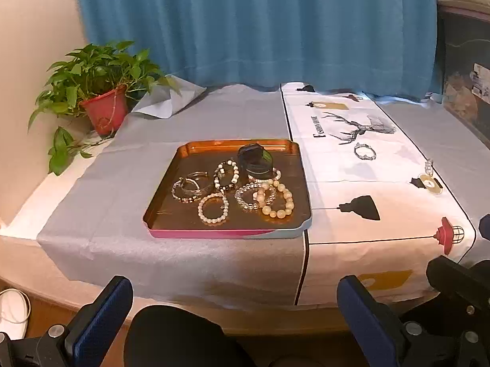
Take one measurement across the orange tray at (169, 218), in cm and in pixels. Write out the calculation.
Actual span: about 25.8 cm
Opposite edges: (156, 190), (307, 188)
Span in the image = sqrt((307 - 156)^2 + (190 - 188)^2) = 151 px
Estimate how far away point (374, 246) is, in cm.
29.6
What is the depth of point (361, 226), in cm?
32.0
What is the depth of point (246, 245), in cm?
32.2
